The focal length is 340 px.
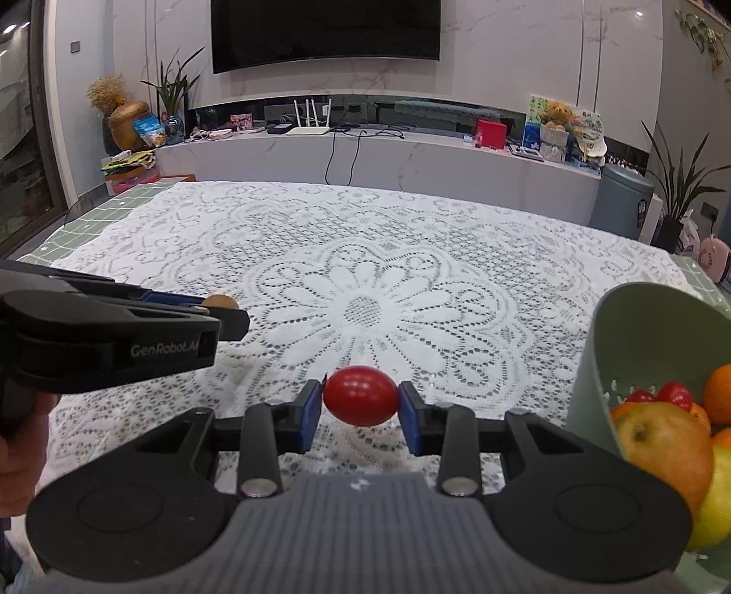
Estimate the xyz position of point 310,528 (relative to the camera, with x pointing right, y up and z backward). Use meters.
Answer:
(-0.008, -0.035, -0.045)

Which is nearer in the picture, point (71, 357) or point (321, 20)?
point (71, 357)

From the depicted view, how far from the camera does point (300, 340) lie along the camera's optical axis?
9.63 inches

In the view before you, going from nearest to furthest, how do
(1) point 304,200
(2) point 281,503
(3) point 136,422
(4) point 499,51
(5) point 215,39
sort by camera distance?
(2) point 281,503, (3) point 136,422, (1) point 304,200, (4) point 499,51, (5) point 215,39

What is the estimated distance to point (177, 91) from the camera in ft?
5.157

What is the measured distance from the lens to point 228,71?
1.528m

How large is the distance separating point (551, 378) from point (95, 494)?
0.252 metres

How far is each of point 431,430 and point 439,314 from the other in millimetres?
179

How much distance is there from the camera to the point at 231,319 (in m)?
0.180

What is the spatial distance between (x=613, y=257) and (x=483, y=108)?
1420mm

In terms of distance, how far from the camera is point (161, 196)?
0.531 m

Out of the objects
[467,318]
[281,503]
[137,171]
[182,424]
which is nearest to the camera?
[281,503]

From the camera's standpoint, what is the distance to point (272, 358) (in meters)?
0.230

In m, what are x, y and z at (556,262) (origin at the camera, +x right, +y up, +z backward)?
(0.225, 0.051, -0.343)

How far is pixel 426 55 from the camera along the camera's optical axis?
1234 mm

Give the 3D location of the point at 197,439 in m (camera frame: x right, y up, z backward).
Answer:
(-0.039, -0.032, -0.071)

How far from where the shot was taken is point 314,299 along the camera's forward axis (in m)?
0.283

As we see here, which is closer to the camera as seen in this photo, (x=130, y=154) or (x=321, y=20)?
(x=321, y=20)

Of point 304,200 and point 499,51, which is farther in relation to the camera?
point 499,51

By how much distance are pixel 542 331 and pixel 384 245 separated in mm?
183

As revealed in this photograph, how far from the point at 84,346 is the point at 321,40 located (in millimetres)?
1785

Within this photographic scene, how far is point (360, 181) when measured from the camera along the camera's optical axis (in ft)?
5.011

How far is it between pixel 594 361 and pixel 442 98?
5.584ft
